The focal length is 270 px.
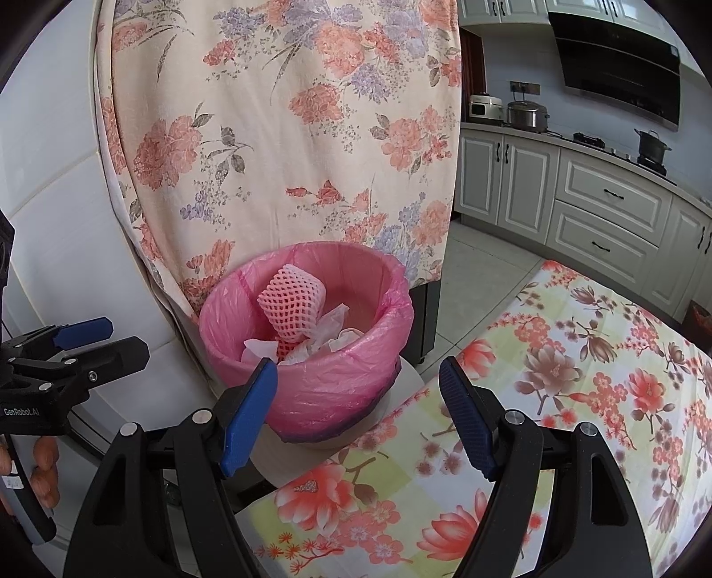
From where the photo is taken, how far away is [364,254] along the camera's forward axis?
36.4 centimetres

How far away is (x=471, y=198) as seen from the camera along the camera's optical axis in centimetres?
176.8

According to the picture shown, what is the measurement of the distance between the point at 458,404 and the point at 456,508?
166mm

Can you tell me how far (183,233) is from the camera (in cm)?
29.8

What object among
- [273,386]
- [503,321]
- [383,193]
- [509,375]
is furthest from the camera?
[383,193]

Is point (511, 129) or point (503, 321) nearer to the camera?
point (503, 321)

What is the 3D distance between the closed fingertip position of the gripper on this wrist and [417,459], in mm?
148

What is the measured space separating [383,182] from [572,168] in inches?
53.76

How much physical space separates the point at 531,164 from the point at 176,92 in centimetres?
172.8

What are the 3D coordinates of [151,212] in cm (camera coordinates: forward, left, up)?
(28.0, 27.8, 11.0)

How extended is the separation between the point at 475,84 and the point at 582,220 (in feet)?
4.642

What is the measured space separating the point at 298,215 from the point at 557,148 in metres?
1.543

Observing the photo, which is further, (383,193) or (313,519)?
(383,193)

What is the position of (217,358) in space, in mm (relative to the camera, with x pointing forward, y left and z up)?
(225, 129, -59)

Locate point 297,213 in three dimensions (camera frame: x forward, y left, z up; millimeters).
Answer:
(434, 100, 133)

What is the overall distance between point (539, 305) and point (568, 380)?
0.442 ft

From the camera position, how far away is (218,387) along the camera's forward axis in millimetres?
432

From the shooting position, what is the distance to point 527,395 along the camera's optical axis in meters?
0.238

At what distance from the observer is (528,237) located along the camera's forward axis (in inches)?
60.01

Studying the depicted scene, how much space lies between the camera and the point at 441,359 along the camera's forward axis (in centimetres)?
102.7

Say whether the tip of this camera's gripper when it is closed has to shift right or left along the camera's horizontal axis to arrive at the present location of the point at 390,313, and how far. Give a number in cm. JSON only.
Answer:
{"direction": "right", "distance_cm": 2.9}

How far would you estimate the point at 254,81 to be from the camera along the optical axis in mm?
285

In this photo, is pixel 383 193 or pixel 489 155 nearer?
pixel 383 193

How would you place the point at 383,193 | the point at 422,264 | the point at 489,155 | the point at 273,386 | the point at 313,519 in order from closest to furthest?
the point at 273,386 < the point at 313,519 < the point at 383,193 < the point at 422,264 < the point at 489,155

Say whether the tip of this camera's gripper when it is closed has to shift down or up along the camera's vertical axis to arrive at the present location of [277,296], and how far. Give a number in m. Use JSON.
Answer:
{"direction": "up", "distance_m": 0.033}

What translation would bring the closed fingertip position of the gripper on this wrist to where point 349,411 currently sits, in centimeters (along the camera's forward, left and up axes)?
(14.7, 1.0, -9.1)

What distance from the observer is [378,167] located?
0.476 m
